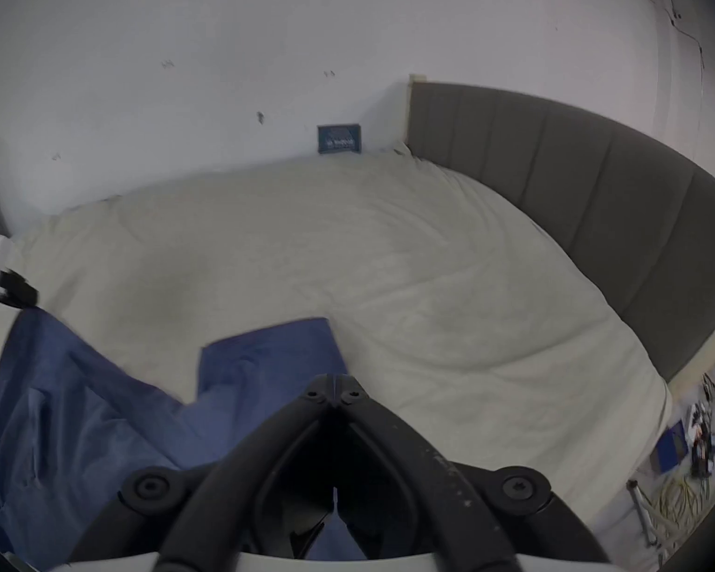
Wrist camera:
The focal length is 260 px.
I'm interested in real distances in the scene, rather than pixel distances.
How far from point (516, 68) is point (435, 204)? Answer in a sentence.
Answer:
Measured in 3D, the distance from point (435, 204) to point (516, 68) is 120.4 cm.
In this picture, how far from the camera is point (144, 156)? Answer in a sentence.
Answer:
The distance from the camera to point (144, 156) comes out to 71.7 cm.
I need to know which is nearer the camera, point (365, 332) or point (538, 190). Answer in a sentence.
Answer:
Between point (365, 332) and point (538, 190), the one that comes first in depth is point (365, 332).
Tell me the distance from the viewpoint to point (516, 68). Answer in a sentence.
Answer:
The z-distance from the camera to point (516, 68) is 90.9 cm.
is point (435, 204) further away than 140 cm from cam
Write 1 for yes and 0 for no.
Answer:
0
